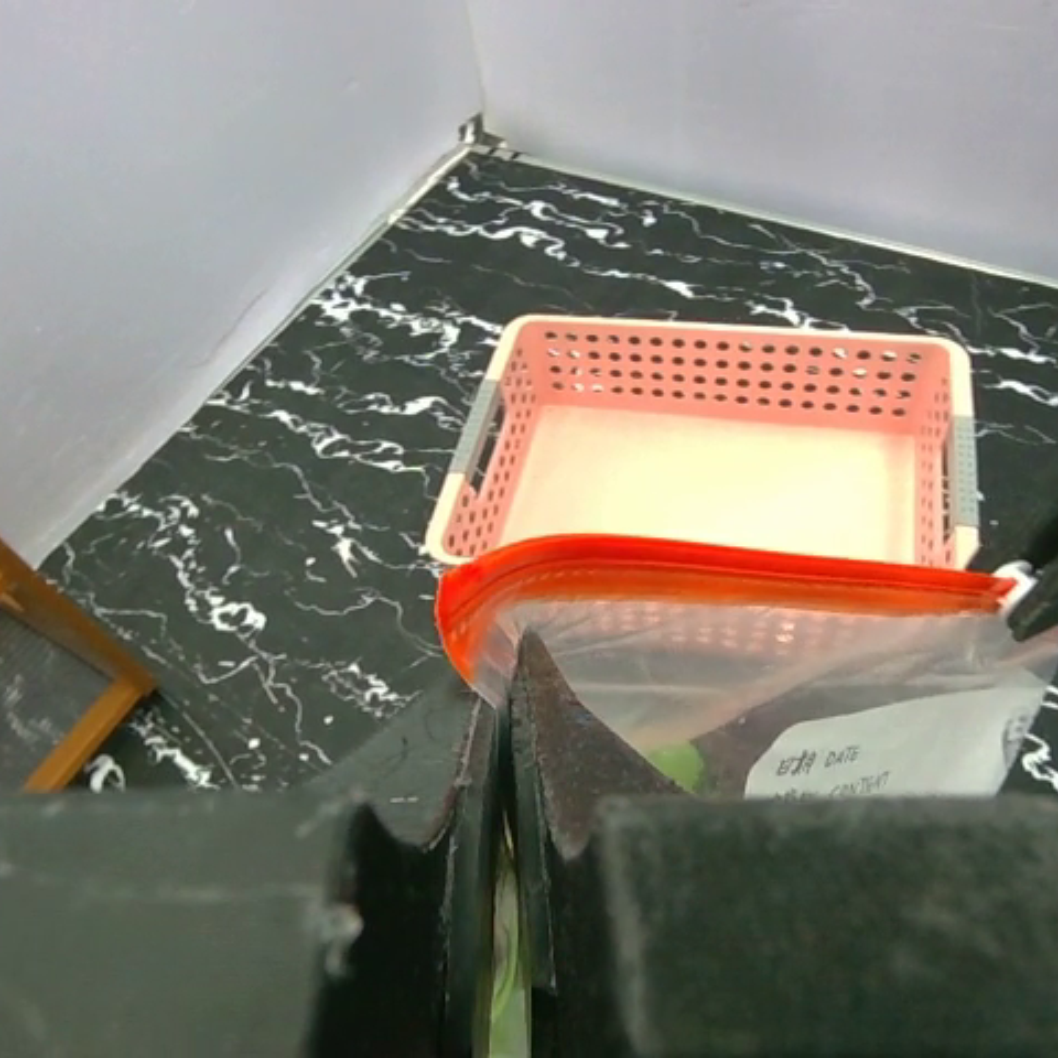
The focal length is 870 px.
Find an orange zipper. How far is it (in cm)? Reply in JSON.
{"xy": [547, 567], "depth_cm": 14.0}
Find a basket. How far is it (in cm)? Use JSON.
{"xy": [807, 441], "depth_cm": 60.0}
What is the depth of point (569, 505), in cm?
60.1
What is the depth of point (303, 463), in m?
0.67
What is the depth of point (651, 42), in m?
0.75
